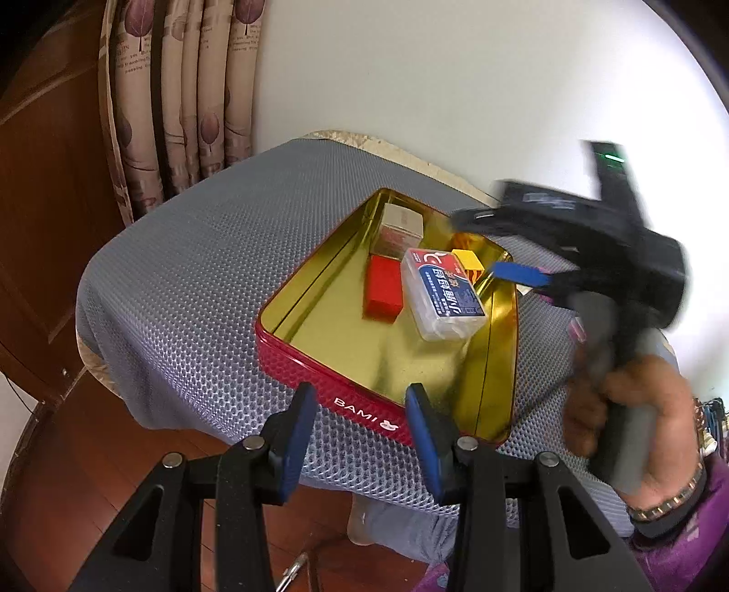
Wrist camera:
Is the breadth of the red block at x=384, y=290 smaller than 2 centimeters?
No
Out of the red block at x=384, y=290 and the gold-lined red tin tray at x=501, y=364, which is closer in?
The gold-lined red tin tray
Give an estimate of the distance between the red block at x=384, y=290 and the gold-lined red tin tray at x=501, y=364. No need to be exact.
5 inches
